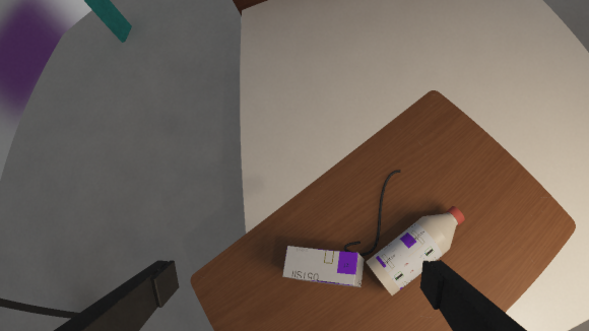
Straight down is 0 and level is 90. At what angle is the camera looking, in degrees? approx. 32°
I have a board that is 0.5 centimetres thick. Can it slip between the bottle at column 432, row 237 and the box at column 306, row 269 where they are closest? yes
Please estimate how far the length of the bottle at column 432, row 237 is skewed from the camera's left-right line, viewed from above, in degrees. approx. 32°
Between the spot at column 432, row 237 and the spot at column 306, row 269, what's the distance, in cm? approx. 18.5 centimetres
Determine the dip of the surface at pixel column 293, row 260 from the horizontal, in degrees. approx. 0°
